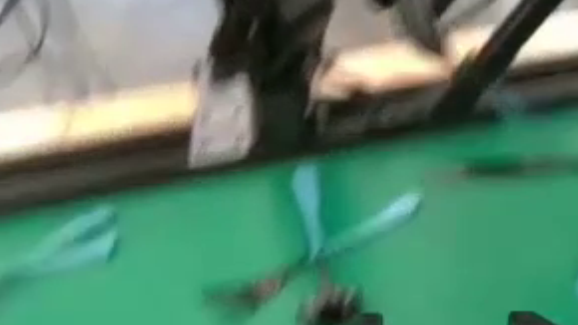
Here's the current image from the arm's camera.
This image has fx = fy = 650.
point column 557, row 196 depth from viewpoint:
0.456 m
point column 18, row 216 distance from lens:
0.571 m
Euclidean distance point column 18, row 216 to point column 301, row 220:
0.242 m
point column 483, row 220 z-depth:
0.451 m
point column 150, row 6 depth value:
3.222 m
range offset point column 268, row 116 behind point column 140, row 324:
0.103 m
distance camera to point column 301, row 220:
0.494 m
